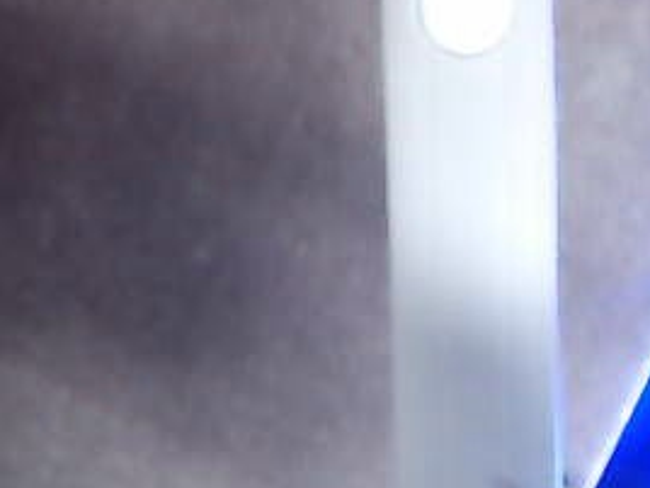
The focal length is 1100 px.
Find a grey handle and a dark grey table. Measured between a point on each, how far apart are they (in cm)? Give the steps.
Grey handle: at (476, 396), depth ≈ 11.4 cm
Dark grey table: at (3, 350), depth ≈ 21.0 cm
Offset across the image ≈ 9.0 cm
Depth offset = 21.0 − 11.4 = 9.6 cm
Total distance = √(offset across the image² + depth offset²) = √(9.0² + 9.6²) = 13.2 cm
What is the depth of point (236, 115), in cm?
20.7
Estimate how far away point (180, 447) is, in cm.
21.5
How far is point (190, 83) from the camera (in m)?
0.206
